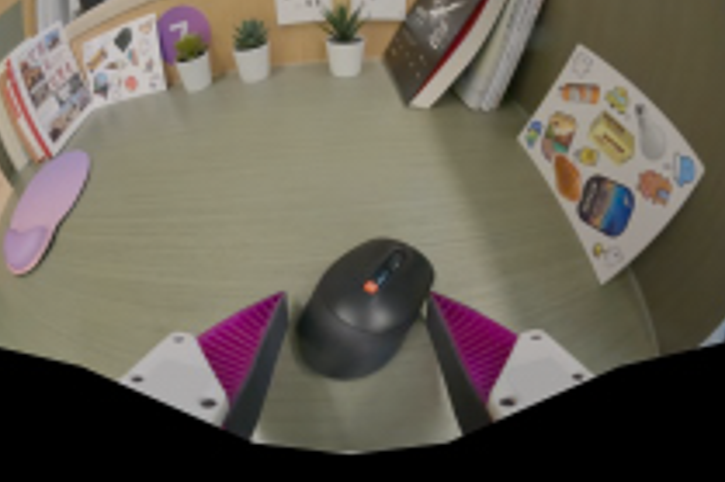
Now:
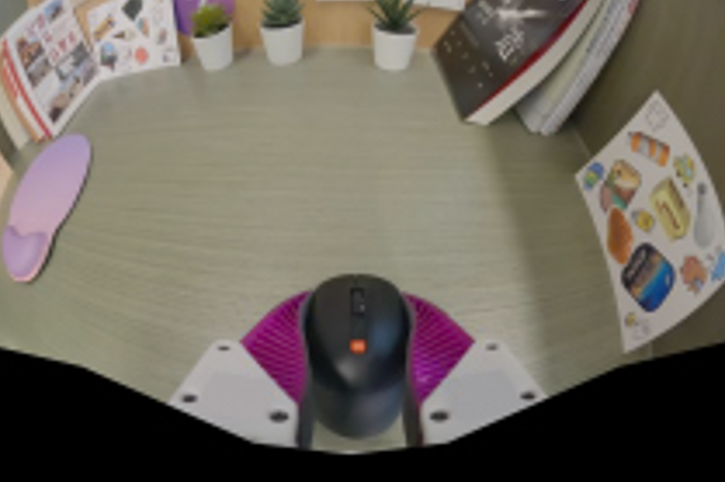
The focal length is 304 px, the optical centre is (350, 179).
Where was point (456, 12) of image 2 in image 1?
[398, 21]
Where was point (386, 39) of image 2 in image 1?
[338, 51]
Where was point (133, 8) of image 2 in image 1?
[123, 41]
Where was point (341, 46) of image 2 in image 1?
[303, 64]
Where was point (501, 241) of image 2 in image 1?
[445, 190]
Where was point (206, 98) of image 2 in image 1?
[190, 112]
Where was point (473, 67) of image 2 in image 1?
[412, 61]
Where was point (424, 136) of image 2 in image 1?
[373, 121]
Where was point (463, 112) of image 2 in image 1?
[406, 100]
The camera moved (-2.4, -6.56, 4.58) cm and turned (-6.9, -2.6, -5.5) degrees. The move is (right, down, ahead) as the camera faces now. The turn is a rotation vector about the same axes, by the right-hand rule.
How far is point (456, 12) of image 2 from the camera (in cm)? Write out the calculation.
In image 1: (398, 21)
Lens distortion: too large to triangulate
Depth ≈ 37.1 cm
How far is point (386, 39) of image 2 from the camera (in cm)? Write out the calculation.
In image 1: (338, 51)
Lens distortion: too large to triangulate
Depth ≈ 34.6 cm
